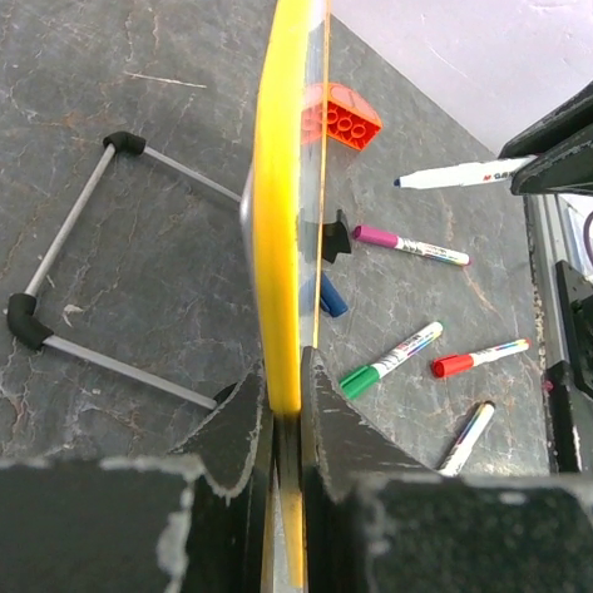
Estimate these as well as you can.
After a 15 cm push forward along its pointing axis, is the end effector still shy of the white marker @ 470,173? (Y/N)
N
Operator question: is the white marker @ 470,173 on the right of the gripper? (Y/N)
Y
